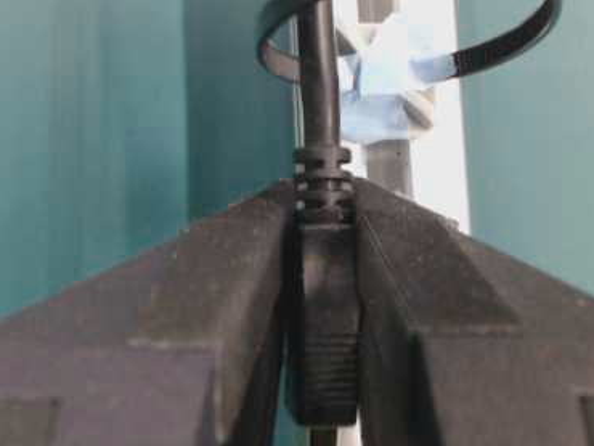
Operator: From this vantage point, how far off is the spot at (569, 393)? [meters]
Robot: Roughly 0.073 meters from the viewpoint.
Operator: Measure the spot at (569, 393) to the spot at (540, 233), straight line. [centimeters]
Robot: 14.4 centimeters or so.
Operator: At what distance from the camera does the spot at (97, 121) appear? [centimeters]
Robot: It's about 21.0 centimeters away.
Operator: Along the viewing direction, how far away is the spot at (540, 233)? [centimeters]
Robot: The spot at (540, 233) sits about 21.4 centimeters away.
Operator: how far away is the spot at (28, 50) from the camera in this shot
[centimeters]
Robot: Roughly 21.1 centimeters from the viewpoint.
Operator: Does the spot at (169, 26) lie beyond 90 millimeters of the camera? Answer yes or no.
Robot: Yes
